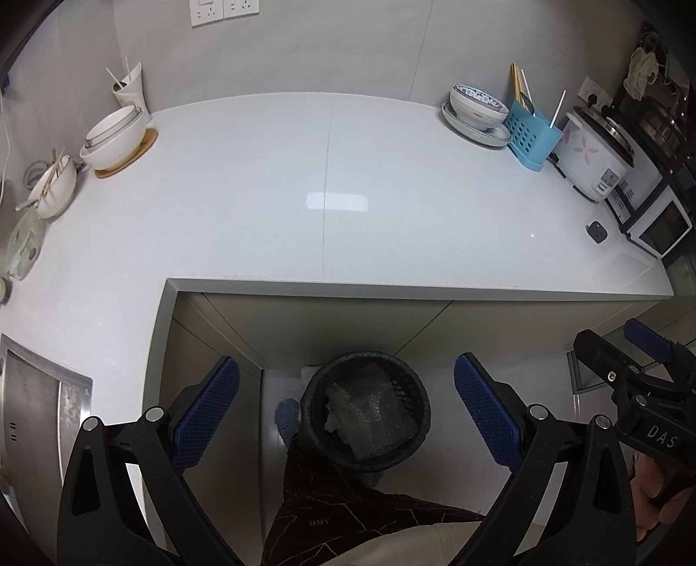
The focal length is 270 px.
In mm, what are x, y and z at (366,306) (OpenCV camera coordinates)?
(33, 33, 422)

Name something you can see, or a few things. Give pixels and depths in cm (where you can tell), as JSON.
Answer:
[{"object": "microwave", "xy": [661, 222]}, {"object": "plate", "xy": [478, 136], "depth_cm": 47.5}, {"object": "blue utensil holder", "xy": [533, 135], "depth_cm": 44.0}, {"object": "white countertop", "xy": [348, 209], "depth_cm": 36.1}, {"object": "dark mesh waste bin", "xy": [313, 418]}, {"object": "rice cooker", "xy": [594, 163]}]

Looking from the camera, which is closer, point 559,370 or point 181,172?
point 181,172

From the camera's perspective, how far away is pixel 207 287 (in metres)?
0.307

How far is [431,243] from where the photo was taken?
348 mm

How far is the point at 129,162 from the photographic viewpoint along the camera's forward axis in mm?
389

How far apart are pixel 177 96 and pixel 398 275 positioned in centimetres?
74.5

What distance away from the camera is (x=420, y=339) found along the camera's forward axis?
23.86 inches

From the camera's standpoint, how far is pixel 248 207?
350 mm

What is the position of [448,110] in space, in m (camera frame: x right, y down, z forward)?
(0.241, -0.410, 0.498)

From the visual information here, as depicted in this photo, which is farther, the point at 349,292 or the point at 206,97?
the point at 206,97

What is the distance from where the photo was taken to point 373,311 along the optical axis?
0.438 metres

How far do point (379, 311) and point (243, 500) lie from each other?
0.745 meters

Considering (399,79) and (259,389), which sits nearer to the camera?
(399,79)

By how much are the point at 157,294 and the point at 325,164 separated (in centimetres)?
31.7

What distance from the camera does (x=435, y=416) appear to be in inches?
38.47

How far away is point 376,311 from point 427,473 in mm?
888

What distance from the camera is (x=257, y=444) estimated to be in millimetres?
820
